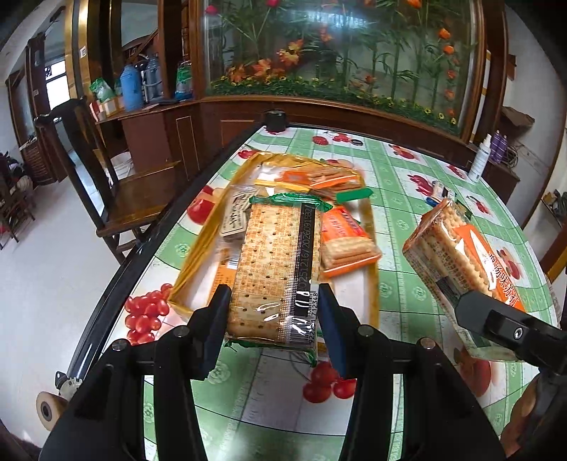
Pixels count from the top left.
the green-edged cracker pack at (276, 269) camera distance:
11.5 cm
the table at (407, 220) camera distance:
31.8 cm
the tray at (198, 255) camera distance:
22.0 cm
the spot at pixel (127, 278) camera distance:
21.7 cm
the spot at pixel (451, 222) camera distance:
8.1 cm
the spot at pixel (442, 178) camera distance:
44.9 cm
